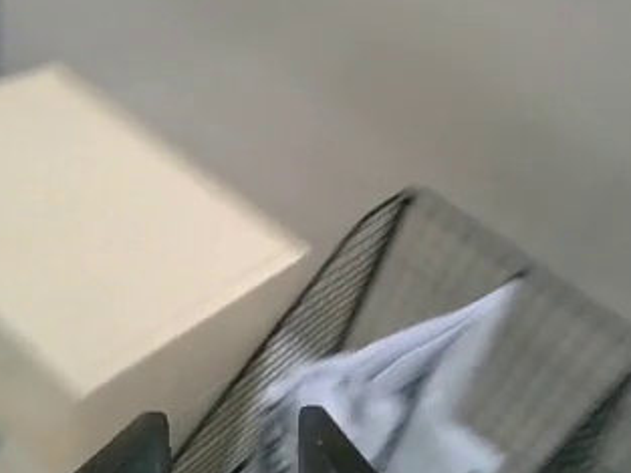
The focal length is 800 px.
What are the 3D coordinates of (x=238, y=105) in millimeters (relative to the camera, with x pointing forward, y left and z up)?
(712, 68, 114)

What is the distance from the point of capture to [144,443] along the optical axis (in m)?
0.118

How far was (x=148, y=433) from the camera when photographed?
0.408ft

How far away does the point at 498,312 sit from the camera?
1.526ft

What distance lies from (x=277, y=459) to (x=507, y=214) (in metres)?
0.293

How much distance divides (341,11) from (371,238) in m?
0.188

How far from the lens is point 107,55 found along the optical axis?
2.598 ft

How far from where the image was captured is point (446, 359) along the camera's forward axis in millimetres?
410

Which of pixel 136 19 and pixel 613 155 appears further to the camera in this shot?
pixel 136 19

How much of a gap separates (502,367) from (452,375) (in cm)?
24.1

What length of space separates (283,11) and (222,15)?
0.212 ft

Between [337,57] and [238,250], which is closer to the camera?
[238,250]

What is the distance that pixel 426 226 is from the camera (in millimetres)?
630

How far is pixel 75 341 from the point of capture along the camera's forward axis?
0.364m

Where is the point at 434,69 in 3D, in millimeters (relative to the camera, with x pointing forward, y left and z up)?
(590, -84, 118)

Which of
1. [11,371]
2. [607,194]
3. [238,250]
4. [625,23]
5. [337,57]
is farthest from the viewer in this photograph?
[337,57]

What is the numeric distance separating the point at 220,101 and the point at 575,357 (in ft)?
1.216

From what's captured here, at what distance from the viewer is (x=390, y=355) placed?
0.401 meters

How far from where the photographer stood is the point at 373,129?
25.15 inches

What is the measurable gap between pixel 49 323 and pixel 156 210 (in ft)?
0.350

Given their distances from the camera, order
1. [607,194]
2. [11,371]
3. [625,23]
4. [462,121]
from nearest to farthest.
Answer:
[11,371]
[625,23]
[607,194]
[462,121]

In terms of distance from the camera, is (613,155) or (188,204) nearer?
(188,204)

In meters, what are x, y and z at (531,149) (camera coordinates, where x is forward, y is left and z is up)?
(0.568, -0.148, 0.058)
